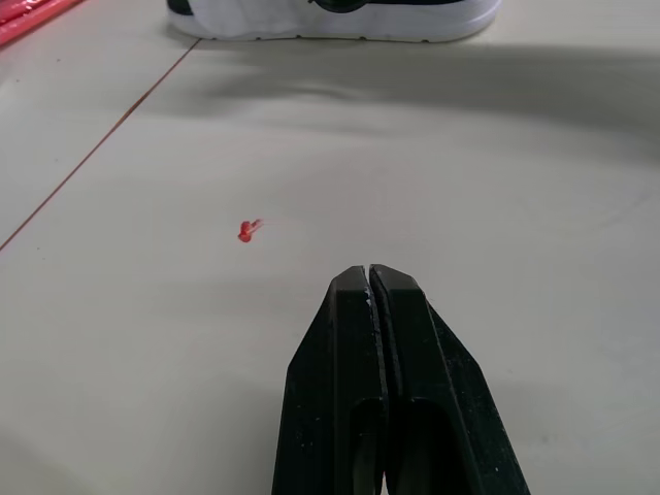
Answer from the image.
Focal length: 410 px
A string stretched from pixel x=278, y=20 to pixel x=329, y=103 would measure 93 millimetres.
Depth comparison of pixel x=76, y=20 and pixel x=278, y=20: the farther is pixel x=76, y=20.
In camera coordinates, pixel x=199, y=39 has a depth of 321 millimetres.
